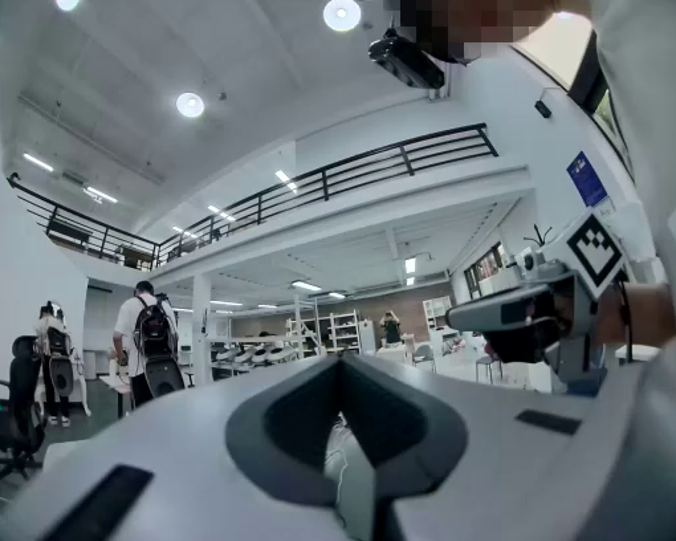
Q: Give me the range from the camera to the spot at x=249, y=149.
A: ~3.67 m
Q: What's the range from the camera to the spot at x=369, y=211?
A: ~2.41 m
Q: I want to know how far the spot at x=332, y=170 is from the camera.
A: ~3.02 m
Q: The spot at x=280, y=194 or the spot at x=286, y=350: which one is nearer the camera?
A: the spot at x=286, y=350
Q: Where along the depth axis is the spot at x=507, y=241, counting from the camera?
A: ~2.90 m
Q: Does the spot at x=256, y=240 lie beyond 2 m of the camera?
A: yes
Q: Quick check: how far is the spot at x=280, y=194 from the spot at x=507, y=241?
A: ~4.17 m
